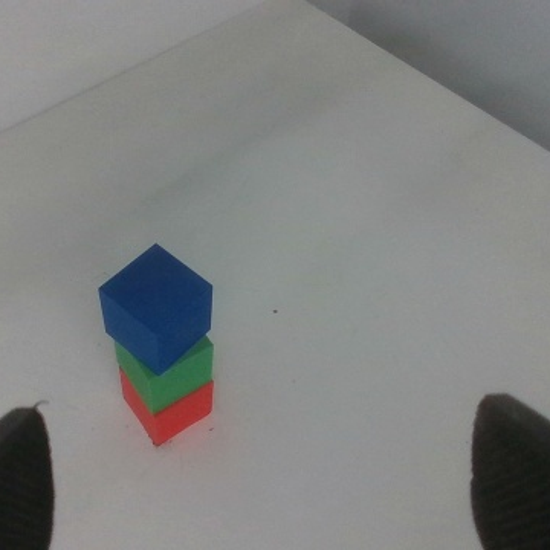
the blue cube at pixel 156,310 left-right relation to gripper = Left.
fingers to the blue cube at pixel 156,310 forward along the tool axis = 0.277 m.
